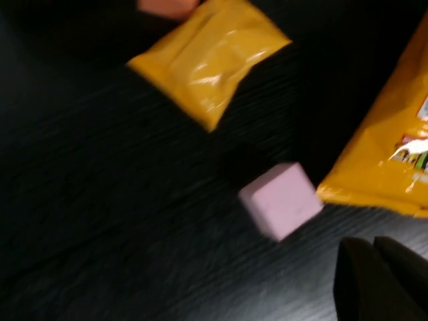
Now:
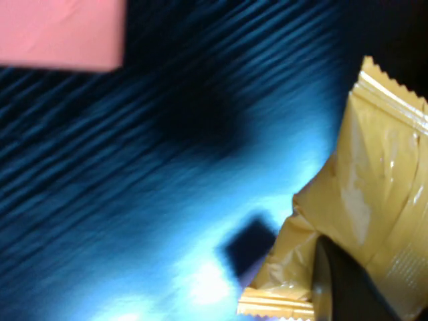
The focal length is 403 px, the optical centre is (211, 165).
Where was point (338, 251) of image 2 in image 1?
on the gripper
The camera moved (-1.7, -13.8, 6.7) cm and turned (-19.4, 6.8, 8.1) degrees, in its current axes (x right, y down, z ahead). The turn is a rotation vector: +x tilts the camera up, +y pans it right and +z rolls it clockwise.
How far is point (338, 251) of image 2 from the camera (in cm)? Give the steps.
Same point in image 1: it moves with the camera, so can't triangulate
Depth: about 10.0 cm
